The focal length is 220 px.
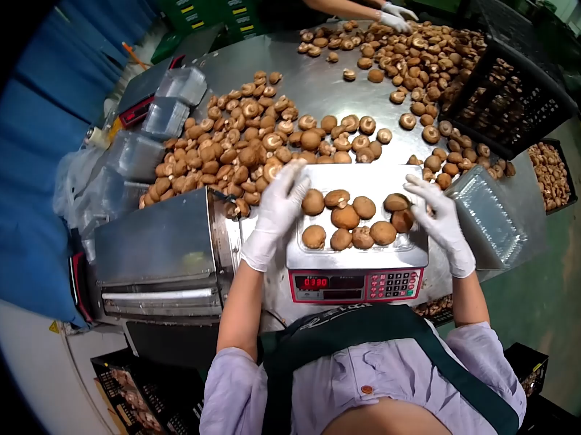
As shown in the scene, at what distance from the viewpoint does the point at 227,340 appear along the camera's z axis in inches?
13.14

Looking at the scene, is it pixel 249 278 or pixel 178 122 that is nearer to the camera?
pixel 249 278

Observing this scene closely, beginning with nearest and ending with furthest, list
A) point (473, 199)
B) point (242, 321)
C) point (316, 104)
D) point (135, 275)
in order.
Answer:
point (242, 321)
point (473, 199)
point (135, 275)
point (316, 104)

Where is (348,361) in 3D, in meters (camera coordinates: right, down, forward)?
(0.064, 0.171, 0.218)

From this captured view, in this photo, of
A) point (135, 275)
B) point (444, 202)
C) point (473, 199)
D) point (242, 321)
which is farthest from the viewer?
point (135, 275)

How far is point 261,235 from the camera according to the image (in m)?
0.339

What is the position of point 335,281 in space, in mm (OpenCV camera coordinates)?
(95, 140, 463)

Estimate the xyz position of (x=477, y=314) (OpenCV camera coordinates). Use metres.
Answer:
(0.326, 0.173, 0.262)

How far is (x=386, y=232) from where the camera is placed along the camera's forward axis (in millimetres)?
377

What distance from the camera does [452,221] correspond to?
288mm

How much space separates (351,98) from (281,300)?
622 millimetres

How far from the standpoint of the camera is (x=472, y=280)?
0.281m

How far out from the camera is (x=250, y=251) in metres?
0.340

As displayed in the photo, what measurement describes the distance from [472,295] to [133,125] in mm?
1293

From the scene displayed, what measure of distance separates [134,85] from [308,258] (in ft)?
3.481

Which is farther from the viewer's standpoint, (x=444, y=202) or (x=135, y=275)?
(x=135, y=275)

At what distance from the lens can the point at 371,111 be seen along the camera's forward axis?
55.9 centimetres

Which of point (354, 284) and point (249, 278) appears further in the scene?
point (354, 284)

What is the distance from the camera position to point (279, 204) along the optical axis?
0.339 meters

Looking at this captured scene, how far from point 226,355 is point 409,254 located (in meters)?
0.388

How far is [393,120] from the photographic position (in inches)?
22.14

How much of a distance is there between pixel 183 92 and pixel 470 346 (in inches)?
38.19

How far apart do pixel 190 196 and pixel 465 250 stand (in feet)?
1.775
